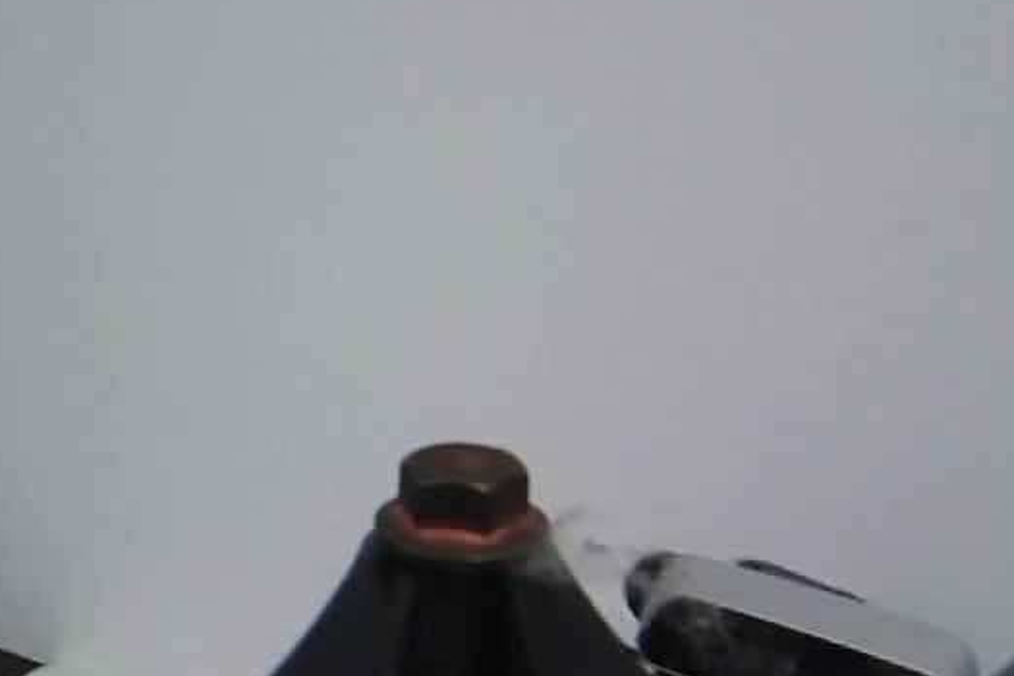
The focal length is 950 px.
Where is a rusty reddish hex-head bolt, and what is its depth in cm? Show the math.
Position in the image: (466, 485)
Endpoints: (393, 501), (528, 501)
Apparent size = 528 − 393 = 135 px
Real size ≈ 1.5 cm
Depth = focal length × real size / apparent size = 950 × 1.5 / 135 = 10.6 cm
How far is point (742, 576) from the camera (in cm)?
23.0
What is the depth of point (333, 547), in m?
0.687
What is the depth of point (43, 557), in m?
0.750
